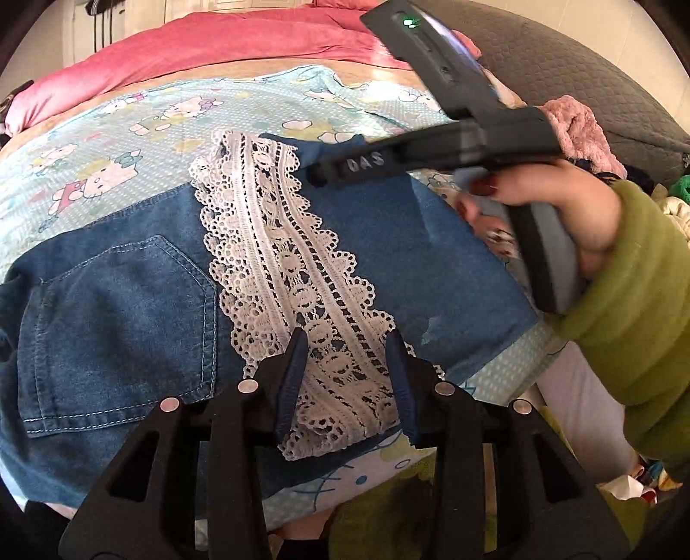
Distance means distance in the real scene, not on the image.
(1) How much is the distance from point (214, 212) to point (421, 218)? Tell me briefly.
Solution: The estimated distance from point (421, 218) to point (214, 212) is 13.5 cm.
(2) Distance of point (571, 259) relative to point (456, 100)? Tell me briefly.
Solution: Straight-line distance, point (456, 100) to point (571, 259): 11.0 cm.
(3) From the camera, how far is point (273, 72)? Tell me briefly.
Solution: Point (273, 72) lies at roughly 41.0 cm from the camera.
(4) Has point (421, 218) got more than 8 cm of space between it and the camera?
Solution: yes
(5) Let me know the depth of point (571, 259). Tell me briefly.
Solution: The distance from the camera to point (571, 259) is 11.4 cm.
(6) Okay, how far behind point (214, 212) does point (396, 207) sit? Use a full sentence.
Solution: In this image, point (396, 207) is behind point (214, 212) by roughly 3.3 cm.
